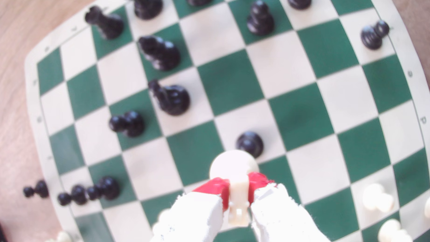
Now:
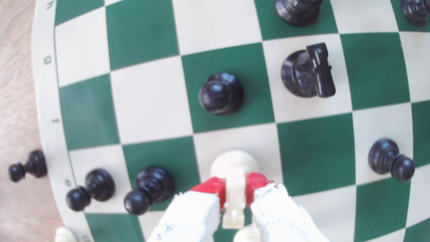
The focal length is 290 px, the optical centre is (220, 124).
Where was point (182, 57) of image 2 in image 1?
[109, 106]
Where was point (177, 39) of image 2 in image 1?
[105, 96]
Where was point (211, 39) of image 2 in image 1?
[122, 91]
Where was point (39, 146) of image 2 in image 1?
[42, 177]
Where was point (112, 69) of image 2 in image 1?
[75, 120]
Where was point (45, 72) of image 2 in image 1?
[39, 128]
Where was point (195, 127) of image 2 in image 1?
[122, 147]
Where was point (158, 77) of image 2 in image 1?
[99, 120]
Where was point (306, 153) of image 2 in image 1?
[190, 152]
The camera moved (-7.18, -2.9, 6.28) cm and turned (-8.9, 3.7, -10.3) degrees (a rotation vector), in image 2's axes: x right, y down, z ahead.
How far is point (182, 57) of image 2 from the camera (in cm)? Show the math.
Same point in image 1: (109, 106)
Lens distortion: too large to triangulate
Depth ≈ 12.8 cm
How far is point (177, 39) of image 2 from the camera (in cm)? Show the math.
Same point in image 1: (105, 96)
Lens distortion: too large to triangulate
Depth ≈ 12.7 cm
